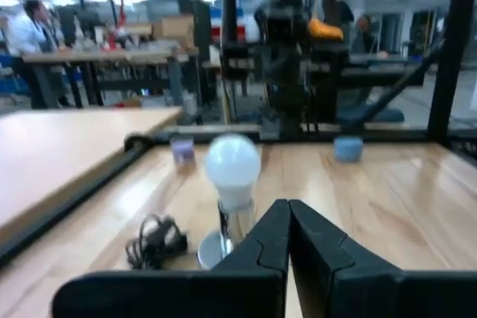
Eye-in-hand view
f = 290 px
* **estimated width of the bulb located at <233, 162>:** 55 millimeters.
